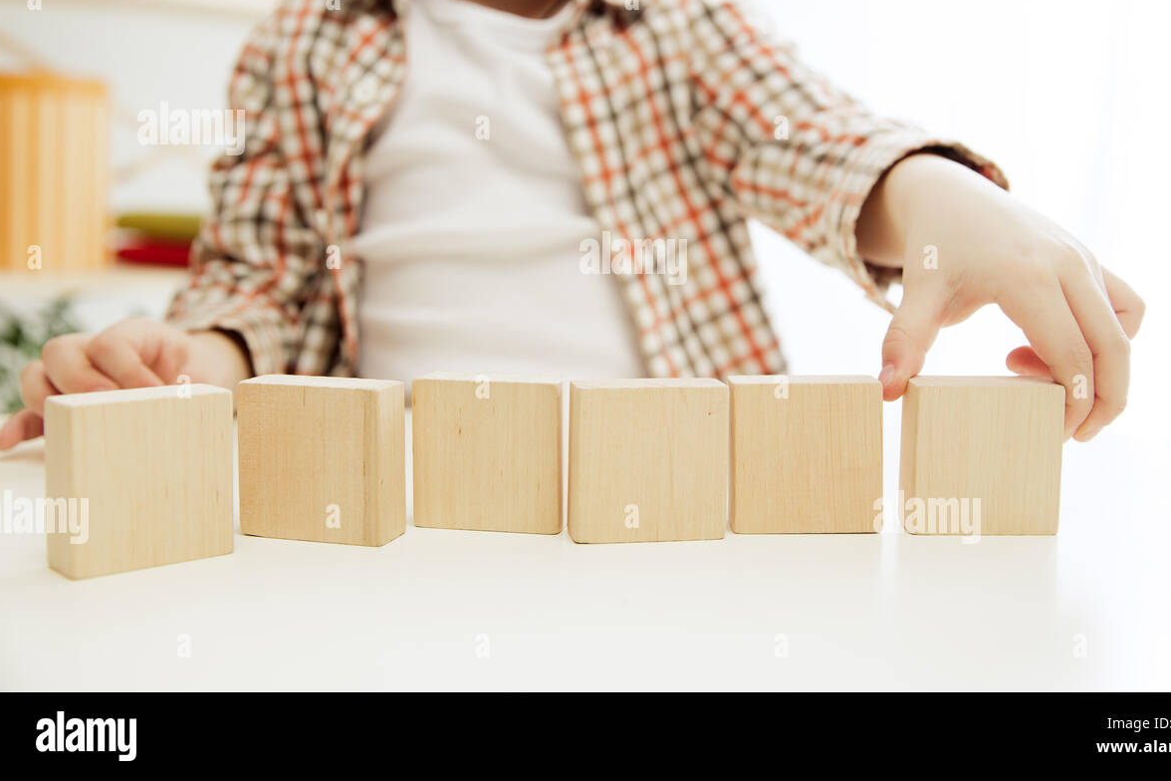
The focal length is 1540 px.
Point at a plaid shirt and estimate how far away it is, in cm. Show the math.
Pixel: (627, 135)
Opposite edges: (213, 174), (996, 168)
Size in pixels = sqrt((996 - 213)^2 + (174 - 168)^2) = 783 px
True size ≈ 41.8 cm
Depth = focal length * true size / size in pixels = 1540 * 41.8 / 783 = 82.2 cm
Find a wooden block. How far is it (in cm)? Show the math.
Pixel: (140, 478)
Opposite edges: (47, 540), (231, 413)
Size in pixels = sqrt((231 - 47)^2 + (540 - 413)^2) = 224 px
True size ≈ 7.5 cm
Depth = focal length * true size / size in pixels = 1540 * 7.5 / 224 = 51.6 cm
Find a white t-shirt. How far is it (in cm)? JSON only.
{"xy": [482, 213], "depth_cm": 80.0}
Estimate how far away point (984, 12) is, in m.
1.029
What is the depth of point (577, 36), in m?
0.825
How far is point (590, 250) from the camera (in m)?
0.805
